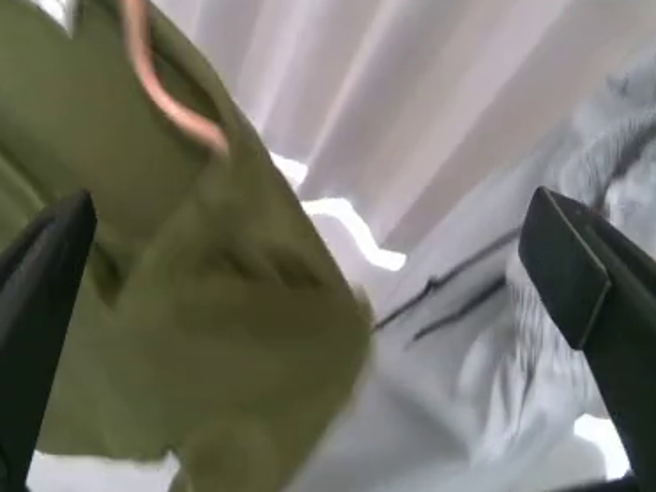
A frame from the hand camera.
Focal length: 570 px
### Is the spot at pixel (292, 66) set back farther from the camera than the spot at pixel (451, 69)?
yes

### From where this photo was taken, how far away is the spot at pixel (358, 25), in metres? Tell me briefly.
It's 1.127 m away.

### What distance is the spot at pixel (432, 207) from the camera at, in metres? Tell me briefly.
Depth: 1.284 m.

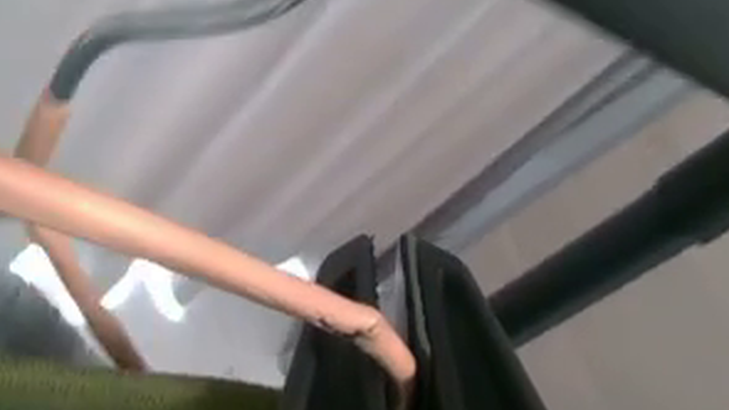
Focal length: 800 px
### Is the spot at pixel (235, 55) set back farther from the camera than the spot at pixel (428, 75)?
no

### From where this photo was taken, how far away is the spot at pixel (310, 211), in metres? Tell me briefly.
It's 1.476 m away.

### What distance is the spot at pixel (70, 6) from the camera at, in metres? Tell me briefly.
Depth: 0.855 m.

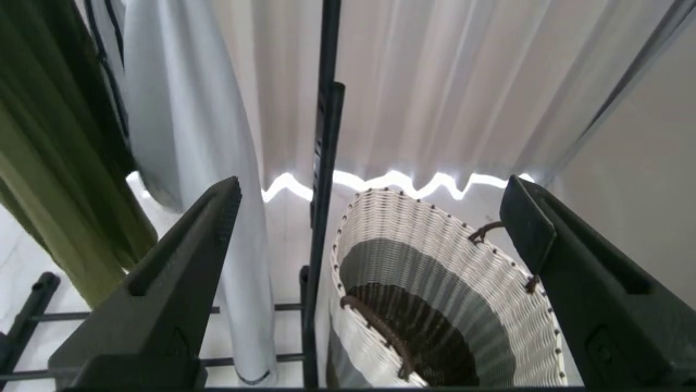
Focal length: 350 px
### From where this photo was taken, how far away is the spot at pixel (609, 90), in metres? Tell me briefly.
It's 1.232 m away.

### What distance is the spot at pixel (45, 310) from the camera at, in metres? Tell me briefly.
Depth: 0.928 m.

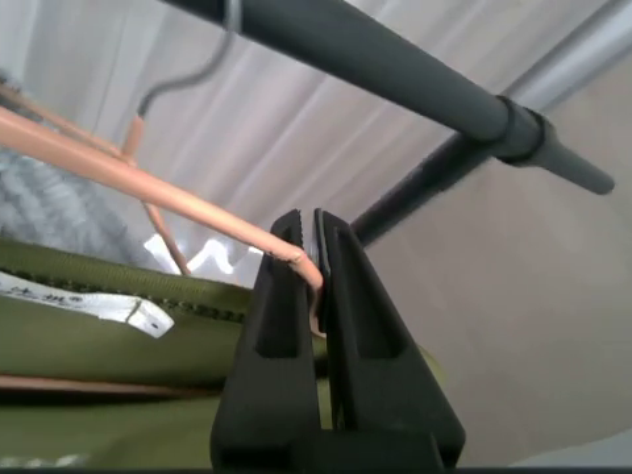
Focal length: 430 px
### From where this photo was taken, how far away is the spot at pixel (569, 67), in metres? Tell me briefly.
It's 1.174 m away.

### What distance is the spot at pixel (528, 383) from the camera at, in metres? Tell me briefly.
Depth: 1.191 m.

